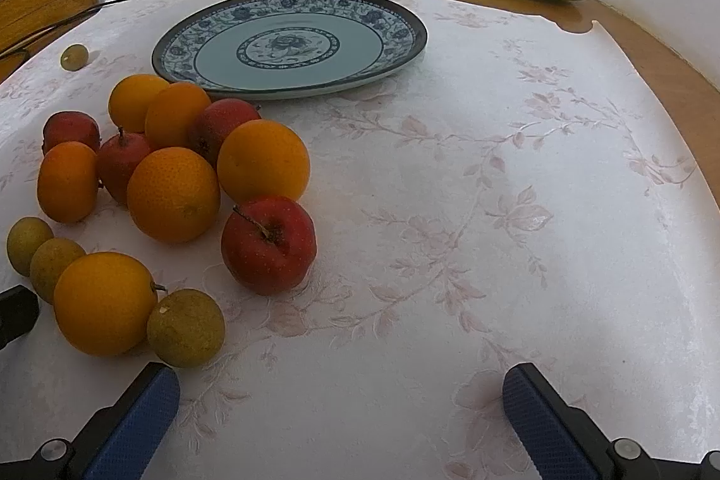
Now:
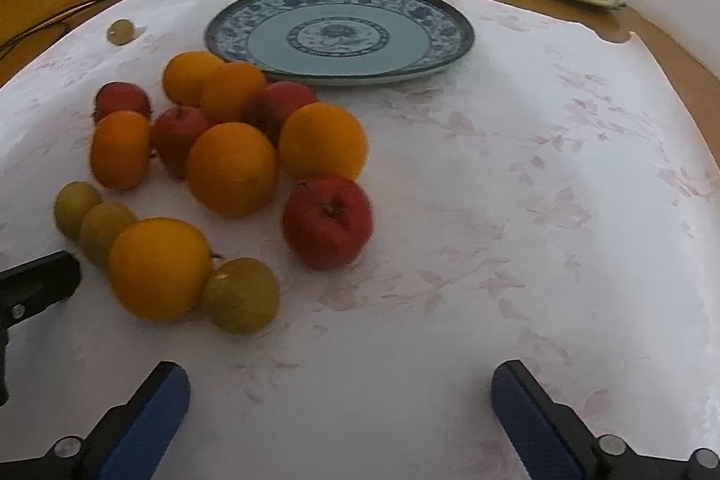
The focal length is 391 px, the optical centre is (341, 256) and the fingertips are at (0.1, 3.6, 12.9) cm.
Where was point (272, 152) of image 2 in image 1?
[211, 175]
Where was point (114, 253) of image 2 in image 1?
[57, 291]
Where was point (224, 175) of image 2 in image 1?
[162, 203]
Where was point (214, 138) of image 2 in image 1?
[151, 166]
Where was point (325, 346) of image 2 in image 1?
[274, 375]
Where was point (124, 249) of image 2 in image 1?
[67, 287]
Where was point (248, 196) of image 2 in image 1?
[189, 223]
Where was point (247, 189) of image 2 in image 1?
[187, 216]
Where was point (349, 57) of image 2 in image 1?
[298, 67]
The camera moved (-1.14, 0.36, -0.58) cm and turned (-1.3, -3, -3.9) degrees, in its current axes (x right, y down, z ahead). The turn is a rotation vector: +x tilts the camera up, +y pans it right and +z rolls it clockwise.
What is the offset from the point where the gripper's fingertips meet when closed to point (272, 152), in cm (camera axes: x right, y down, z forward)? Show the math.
Same point in image 1: (211, 175)
Lens distortion: too large to triangulate
Depth by eye ≈ 13.7 cm
Right of the camera ≈ -2.5 cm
Down from the camera ≈ -3.8 cm
Offset = (right, down, depth) - fingertips = (-2.5, -3.8, 13.7) - (0.1, 3.6, 12.9) = (-2.6, -7.4, 0.8) cm
Between the fingers? no
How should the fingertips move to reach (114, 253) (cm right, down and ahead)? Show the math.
Same point in image 1: (57, 291)
Lens distortion: too large to triangulate
Depth by eye ≈ 11.0 cm
Right of the camera ≈ -7.3 cm
Down from the camera ≈ -0.1 cm
Offset = (right, down, depth) - fingertips = (-7.3, -0.1, 11.0) - (0.1, 3.6, 12.9) = (-7.4, -3.7, -1.9) cm
Between the fingers? no
